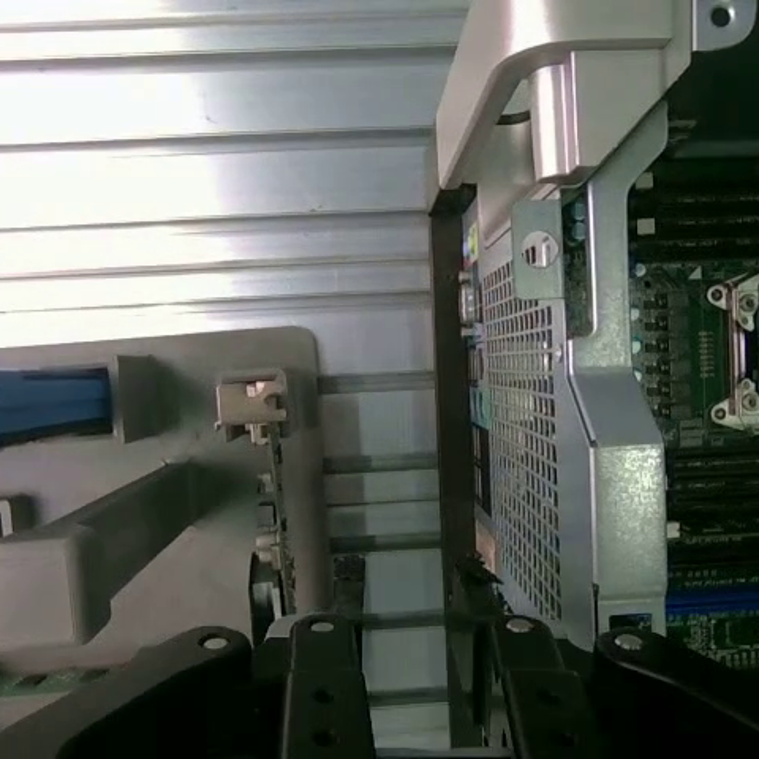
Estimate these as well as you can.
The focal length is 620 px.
In reality, the silver bracket @ (536, 220) is 1.2 cm wide.
From the look of it, the silver bracket @ (536, 220) is 15.2 cm from the camera.
The object referred to as the silver bracket @ (536, 220) is roughly 2.4 cm long.
